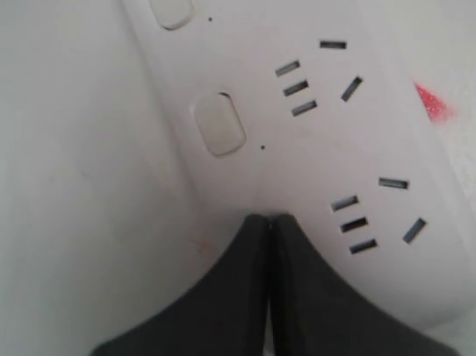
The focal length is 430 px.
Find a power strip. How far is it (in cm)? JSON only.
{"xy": [336, 140], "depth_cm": 13.0}
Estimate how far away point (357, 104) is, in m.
0.13
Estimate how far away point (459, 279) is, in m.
0.13
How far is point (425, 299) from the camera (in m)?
0.13
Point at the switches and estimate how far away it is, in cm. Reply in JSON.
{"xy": [219, 124], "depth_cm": 13.7}
